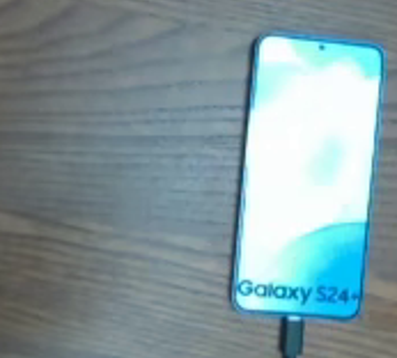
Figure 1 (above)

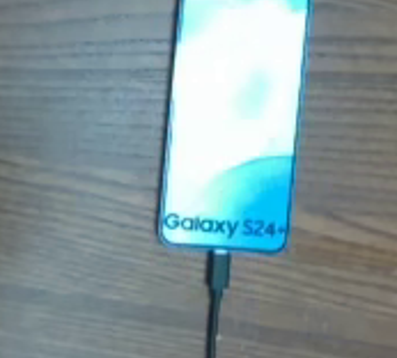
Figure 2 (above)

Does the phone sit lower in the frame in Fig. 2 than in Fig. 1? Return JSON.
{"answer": "no"}

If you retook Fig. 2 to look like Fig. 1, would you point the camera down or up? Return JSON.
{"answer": "up"}

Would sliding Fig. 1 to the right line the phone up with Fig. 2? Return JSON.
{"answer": "no"}

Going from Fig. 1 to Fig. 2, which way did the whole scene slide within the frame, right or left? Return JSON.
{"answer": "left"}

